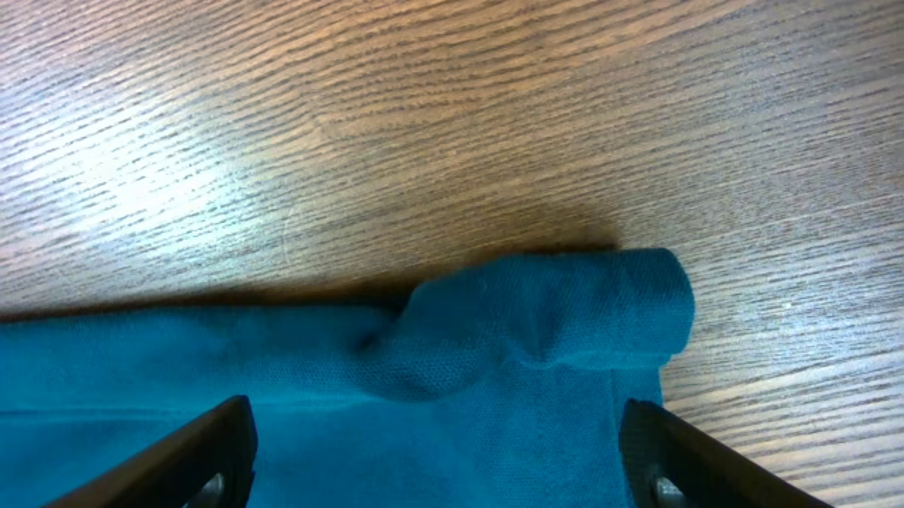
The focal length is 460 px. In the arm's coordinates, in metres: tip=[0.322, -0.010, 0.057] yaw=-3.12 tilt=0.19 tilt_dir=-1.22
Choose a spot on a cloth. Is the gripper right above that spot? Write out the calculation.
Cloth: at (485, 352)
Spot straight below the gripper: (455, 344)
Error right in the picture: about 0.008 m
Error up in the picture: about -0.002 m
Picture right, in the arm's axes = (cos(yaw), sin(yaw)) = (cos(-3.12), sin(-3.12)) = (-1.000, -0.022)
Picture up, in the arm's axes = (-sin(yaw), cos(yaw)) = (0.022, -1.000)
Move = error right * picture right + error up * picture up = 0.008 * (-1.000, -0.022) + (-0.002) * (0.022, -1.000) = (-0.008, 0.002) m
Target = tip + move = (0.322, -0.010) + (-0.008, 0.002) = (0.314, -0.008) m
Distance to move = sqrt((-0.008)^2 + 0.002^2) = 0.008 m
Lined up (within 0.02 m)? 0.008 < 0.02, so yes
